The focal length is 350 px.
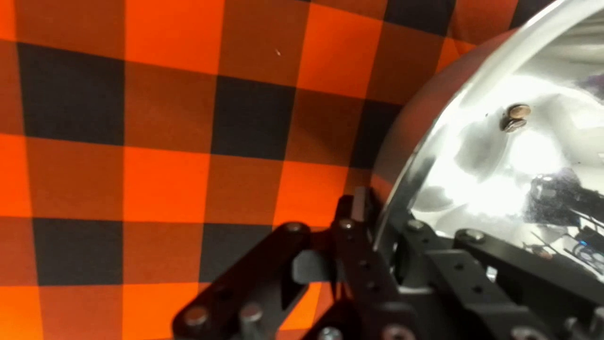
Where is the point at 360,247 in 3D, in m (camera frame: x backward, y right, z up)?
(-0.107, 0.018, -0.024)

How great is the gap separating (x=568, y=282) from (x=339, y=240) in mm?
65

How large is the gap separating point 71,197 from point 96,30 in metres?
0.082

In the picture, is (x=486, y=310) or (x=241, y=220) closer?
(x=486, y=310)

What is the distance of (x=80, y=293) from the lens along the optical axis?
0.193m

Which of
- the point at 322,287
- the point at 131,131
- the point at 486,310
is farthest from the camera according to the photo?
the point at 322,287

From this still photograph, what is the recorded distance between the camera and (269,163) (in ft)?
0.639

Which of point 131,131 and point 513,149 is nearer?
point 131,131

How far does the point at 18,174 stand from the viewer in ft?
0.532

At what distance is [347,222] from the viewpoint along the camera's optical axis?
12.4 centimetres

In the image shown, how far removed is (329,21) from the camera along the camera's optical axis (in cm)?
17.5

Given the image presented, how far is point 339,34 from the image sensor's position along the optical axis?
0.585ft

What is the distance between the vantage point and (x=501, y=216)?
21.0cm

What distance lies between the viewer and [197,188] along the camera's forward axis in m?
0.188

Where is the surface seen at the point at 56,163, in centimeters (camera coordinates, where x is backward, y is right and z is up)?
(-16.5, -11.6, 0.3)

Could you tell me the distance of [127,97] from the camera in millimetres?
162

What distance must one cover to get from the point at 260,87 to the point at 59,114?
0.303 ft

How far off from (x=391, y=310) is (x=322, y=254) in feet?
0.147

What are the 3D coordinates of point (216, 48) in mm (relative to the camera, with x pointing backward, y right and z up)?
(-165, -41, 58)

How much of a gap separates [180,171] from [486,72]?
0.477 ft

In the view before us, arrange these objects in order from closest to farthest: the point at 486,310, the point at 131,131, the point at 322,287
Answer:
1. the point at 486,310
2. the point at 131,131
3. the point at 322,287

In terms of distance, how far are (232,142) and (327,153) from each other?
5.5 cm
